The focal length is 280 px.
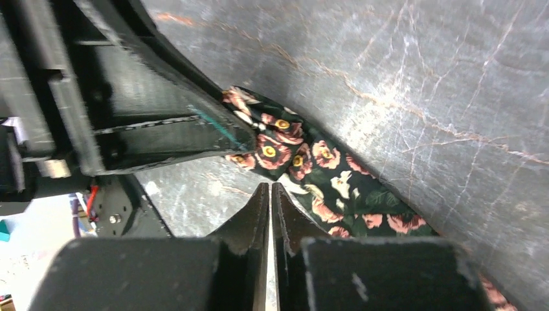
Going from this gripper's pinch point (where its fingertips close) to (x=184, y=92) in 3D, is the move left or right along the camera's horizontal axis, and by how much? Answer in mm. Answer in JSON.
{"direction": "left", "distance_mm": 42}

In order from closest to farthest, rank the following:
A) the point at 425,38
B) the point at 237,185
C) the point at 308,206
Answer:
the point at 425,38
the point at 308,206
the point at 237,185

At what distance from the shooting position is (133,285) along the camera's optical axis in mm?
30

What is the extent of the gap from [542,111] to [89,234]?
0.439 metres

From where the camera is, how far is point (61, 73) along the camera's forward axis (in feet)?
0.385

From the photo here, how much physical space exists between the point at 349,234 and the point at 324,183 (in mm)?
31

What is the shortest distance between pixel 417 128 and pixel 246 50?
124 mm

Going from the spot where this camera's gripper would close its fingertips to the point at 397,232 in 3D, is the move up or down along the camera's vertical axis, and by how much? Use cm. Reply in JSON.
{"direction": "down", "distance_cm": 2.1}

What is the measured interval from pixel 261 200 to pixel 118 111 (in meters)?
0.085

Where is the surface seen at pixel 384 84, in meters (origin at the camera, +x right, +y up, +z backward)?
(0.059, 0.038, -0.147)

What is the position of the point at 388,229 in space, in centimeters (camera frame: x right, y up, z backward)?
(5.8, -3.7, -14.1)

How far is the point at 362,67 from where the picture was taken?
15.3 cm

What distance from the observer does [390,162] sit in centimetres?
14.8

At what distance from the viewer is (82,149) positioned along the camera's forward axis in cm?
13.0

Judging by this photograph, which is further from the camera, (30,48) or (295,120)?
(295,120)

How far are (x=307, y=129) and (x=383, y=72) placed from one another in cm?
5.1

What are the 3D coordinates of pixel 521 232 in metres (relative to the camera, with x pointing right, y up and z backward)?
(0.106, -0.032, -0.119)

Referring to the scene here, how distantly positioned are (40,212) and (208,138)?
19.45 inches

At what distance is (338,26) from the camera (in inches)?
6.25

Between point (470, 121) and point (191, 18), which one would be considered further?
point (191, 18)

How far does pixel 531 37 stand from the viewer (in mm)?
113

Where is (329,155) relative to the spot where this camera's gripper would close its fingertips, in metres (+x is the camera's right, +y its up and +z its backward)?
(0.033, 0.017, -0.009)

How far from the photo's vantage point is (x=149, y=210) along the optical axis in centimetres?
28.4

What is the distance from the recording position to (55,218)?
0.430 meters

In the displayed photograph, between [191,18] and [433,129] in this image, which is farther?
[191,18]

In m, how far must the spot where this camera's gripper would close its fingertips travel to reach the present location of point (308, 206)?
0.033

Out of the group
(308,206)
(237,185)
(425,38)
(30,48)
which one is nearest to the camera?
(30,48)
